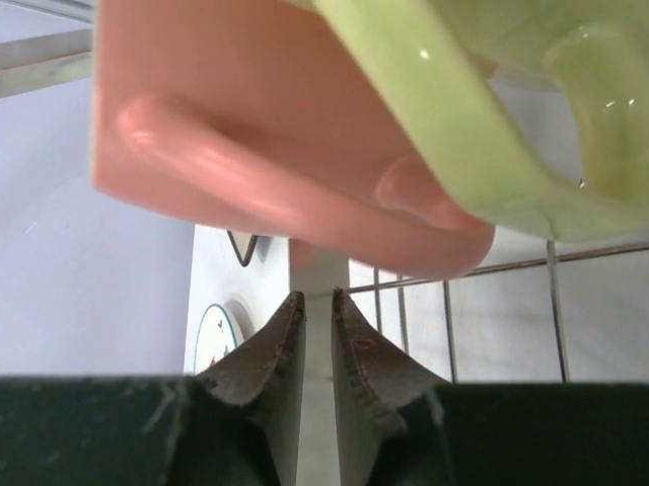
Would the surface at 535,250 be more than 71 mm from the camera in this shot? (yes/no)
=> Yes.
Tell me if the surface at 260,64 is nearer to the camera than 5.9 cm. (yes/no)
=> No.
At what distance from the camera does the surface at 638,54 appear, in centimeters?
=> 7.8 cm.
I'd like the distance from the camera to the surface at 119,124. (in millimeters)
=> 96 mm.
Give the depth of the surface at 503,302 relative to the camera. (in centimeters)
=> 18.4 cm.
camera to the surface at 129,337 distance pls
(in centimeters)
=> 75.2 cm.
